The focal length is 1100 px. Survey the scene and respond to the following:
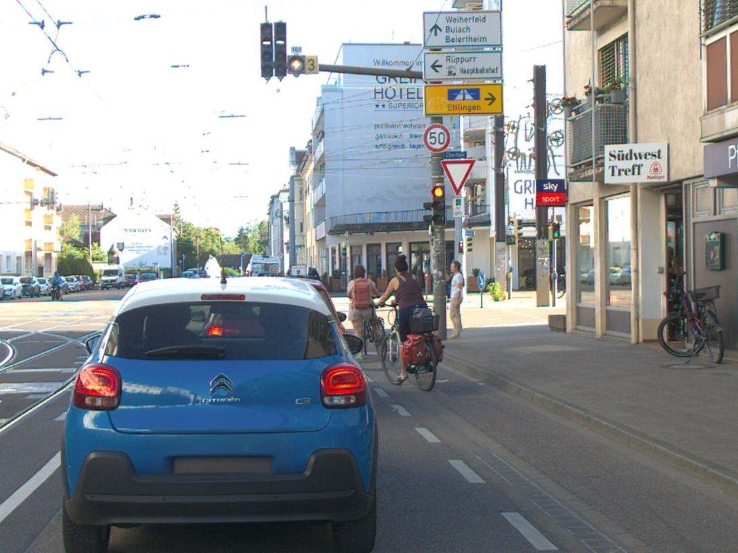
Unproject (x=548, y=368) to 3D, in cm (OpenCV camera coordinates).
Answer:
(254, 124, 1558)

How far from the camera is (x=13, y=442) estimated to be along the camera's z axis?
1001 centimetres

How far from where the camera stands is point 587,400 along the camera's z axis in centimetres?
1196

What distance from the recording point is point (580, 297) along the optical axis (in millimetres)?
23214

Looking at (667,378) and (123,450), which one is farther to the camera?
(667,378)

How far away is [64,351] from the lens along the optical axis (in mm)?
21055

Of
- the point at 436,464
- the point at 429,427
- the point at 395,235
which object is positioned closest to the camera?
the point at 436,464

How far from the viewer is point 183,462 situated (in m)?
5.47

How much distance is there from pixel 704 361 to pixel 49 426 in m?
9.14

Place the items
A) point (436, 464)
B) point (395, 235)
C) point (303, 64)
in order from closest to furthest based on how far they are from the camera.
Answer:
point (436, 464) → point (303, 64) → point (395, 235)

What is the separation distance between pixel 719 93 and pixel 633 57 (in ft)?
15.7

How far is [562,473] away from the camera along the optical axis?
28.2 ft

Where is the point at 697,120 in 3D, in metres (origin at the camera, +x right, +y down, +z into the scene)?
(4.93, -2.24, 16.57)

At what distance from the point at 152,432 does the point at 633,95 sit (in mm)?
15224

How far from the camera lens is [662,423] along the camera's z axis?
33.2 ft

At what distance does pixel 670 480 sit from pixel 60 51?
14.9 metres

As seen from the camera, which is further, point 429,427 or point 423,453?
point 429,427

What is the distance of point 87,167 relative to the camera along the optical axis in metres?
41.0

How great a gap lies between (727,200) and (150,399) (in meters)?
12.3

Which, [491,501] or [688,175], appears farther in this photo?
[688,175]

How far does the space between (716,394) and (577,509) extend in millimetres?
5030

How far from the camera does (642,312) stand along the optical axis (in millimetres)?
19135

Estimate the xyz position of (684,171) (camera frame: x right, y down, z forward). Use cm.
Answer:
(491, -155, 1717)
